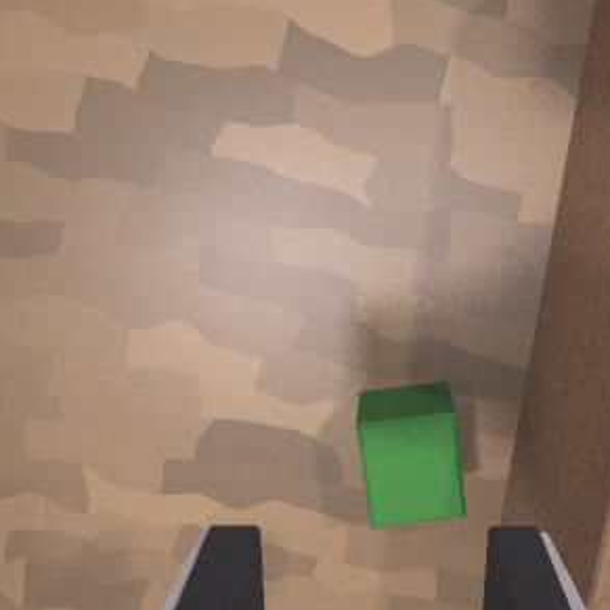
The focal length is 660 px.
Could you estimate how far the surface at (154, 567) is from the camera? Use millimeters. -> ~231mm.
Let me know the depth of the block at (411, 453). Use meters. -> ~0.179m.
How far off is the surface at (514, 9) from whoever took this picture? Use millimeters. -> ~182mm.
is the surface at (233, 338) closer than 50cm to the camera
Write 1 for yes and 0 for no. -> 1
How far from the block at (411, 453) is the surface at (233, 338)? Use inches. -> ~2.7in.
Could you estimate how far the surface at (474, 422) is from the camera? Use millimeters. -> ~206mm.
